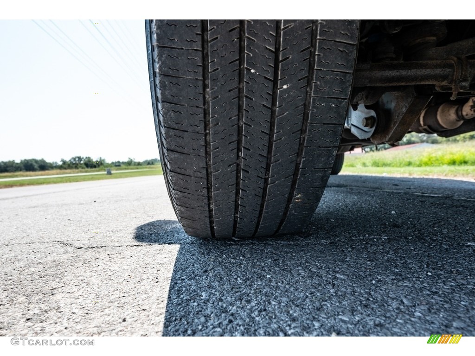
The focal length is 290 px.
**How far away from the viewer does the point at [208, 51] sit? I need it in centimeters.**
42.8 centimeters.

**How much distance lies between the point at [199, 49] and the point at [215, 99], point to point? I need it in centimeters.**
7.4 centimeters.

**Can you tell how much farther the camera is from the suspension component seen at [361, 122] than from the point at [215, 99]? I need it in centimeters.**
32.2 centimeters.

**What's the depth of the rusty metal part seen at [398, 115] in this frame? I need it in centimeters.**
67.7 centimeters.

